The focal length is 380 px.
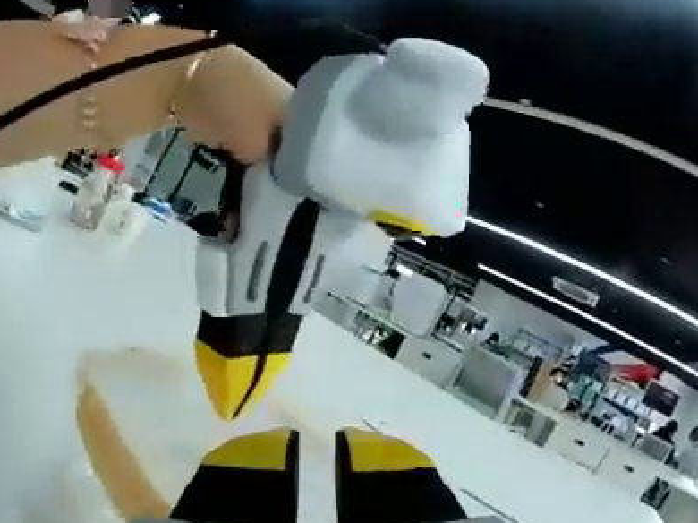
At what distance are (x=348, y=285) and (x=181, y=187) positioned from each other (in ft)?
10.345

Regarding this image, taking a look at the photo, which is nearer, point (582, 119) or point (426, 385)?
point (426, 385)

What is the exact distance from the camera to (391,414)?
61.0cm

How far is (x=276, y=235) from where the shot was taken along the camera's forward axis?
6.19 inches

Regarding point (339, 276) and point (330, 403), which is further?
point (339, 276)

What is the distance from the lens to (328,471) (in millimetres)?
328

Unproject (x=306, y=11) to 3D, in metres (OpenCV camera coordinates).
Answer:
(-0.314, -2.125, 2.690)

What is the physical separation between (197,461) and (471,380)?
7.027 ft

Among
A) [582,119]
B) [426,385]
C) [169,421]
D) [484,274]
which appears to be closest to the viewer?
[169,421]

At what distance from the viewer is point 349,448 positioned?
0.095 m

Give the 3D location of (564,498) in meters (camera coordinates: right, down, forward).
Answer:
(0.414, 0.436, 0.516)

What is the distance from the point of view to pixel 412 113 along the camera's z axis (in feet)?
0.364

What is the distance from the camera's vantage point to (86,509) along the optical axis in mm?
134

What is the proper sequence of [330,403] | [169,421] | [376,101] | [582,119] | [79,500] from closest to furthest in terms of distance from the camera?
[376,101]
[79,500]
[169,421]
[330,403]
[582,119]

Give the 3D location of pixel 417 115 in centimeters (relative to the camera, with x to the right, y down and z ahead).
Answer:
(2.2, -4.6, 11.1)

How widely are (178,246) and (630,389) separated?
519.7 centimetres

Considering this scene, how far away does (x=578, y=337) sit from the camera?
4422 mm

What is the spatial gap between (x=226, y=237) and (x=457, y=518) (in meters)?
0.124

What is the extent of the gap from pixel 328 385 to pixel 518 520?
0.372 m

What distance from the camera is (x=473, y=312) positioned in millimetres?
4827

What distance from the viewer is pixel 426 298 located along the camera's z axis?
8.645 ft

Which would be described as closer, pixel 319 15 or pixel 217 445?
pixel 217 445

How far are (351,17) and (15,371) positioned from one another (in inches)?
123.60
